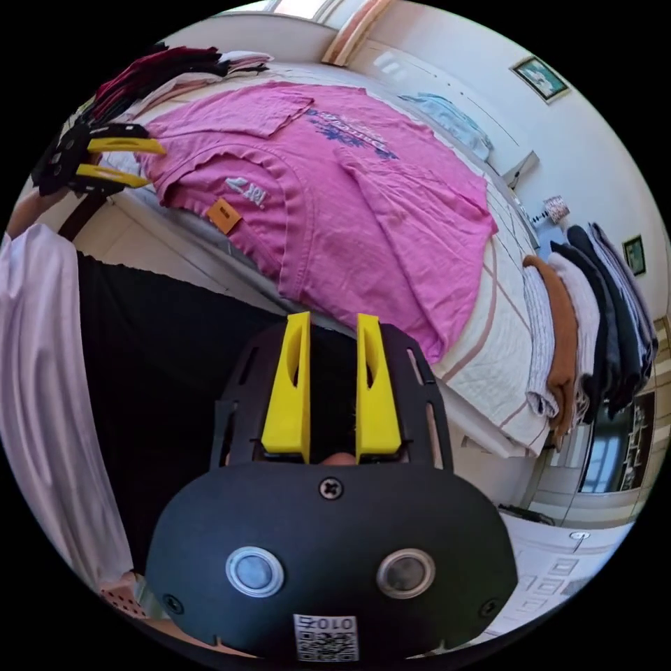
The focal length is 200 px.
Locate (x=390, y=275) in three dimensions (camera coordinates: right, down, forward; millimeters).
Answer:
(50, -61, 169)

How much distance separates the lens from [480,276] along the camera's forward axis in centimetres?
19.0

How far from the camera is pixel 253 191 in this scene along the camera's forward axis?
0.485 feet

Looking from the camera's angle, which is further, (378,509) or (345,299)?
(345,299)

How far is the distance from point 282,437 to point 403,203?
220 mm

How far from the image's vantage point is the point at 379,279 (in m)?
0.17

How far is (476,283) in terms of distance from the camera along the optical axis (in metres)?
0.18

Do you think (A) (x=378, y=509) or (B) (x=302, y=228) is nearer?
(A) (x=378, y=509)

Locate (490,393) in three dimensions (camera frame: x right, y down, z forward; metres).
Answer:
(0.217, 0.071, 0.220)

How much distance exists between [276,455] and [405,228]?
20.1 cm

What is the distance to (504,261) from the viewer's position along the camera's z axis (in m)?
0.27

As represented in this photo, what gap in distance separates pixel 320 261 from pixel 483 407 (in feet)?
0.96

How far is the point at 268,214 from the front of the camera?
6.23 inches

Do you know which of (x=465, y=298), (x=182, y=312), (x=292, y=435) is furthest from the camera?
(x=465, y=298)

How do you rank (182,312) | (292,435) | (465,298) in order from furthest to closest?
(465,298) > (182,312) > (292,435)

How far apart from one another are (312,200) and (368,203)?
0.169 feet

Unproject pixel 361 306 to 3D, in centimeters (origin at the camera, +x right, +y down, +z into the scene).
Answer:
(2.4, -3.4, 18.2)

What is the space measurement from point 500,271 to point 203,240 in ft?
1.44

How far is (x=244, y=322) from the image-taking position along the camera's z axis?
0.16m

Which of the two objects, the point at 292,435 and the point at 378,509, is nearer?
the point at 378,509

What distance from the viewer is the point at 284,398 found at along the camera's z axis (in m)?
0.07

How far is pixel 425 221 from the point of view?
17.1cm

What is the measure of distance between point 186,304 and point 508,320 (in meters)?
0.39
